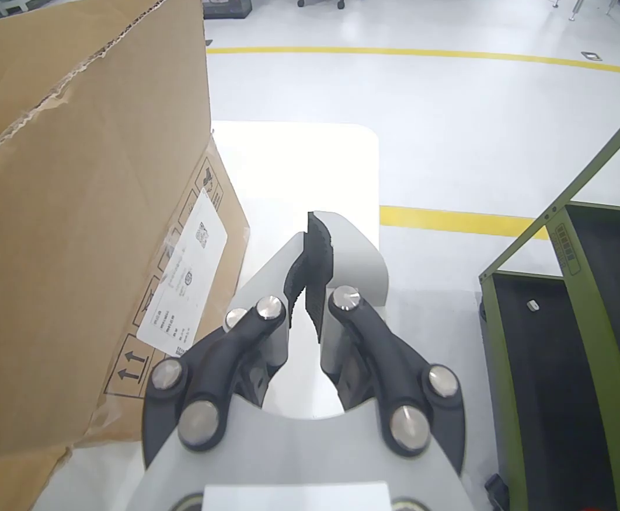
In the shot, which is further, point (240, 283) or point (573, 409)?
point (573, 409)

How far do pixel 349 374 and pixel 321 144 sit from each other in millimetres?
431

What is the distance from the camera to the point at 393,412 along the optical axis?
0.064 meters

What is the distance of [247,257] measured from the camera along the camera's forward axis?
363 millimetres

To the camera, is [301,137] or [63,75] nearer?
[63,75]

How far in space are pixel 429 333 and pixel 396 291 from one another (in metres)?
0.167

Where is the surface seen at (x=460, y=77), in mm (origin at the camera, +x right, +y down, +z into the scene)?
(931, -1100, 1627)

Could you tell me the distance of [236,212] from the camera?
0.327 meters

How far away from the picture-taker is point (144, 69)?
0.115m

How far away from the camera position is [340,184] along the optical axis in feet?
1.355

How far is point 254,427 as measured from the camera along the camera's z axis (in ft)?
0.205

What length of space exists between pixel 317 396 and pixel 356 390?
0.222 m

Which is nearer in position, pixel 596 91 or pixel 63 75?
pixel 63 75

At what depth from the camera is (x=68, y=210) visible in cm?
9.3

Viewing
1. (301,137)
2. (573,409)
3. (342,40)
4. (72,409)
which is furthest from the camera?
(342,40)

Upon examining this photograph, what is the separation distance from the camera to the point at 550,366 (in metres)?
0.734

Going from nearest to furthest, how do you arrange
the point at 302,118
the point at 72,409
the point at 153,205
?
the point at 72,409
the point at 153,205
the point at 302,118

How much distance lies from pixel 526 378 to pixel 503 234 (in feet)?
1.840

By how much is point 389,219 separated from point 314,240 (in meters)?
1.064

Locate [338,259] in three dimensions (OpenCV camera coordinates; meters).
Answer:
(0.009, 0.002, 0.106)

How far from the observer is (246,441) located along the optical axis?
0.198 feet

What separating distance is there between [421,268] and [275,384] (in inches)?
33.33

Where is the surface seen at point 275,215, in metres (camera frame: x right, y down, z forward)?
(-0.053, -0.054, 0.392)
